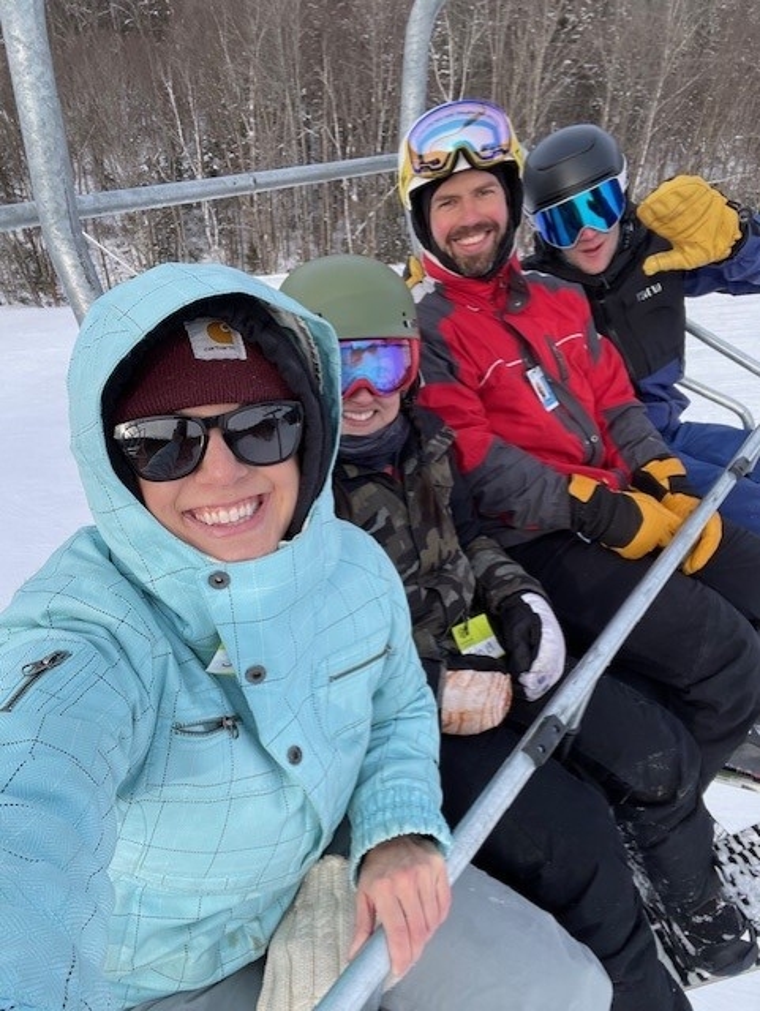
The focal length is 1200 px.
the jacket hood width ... 0.9 feet.
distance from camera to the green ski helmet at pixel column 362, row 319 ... 5.3 feet.
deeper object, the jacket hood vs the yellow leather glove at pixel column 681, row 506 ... The yellow leather glove.
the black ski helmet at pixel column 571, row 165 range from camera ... 6.9 feet.
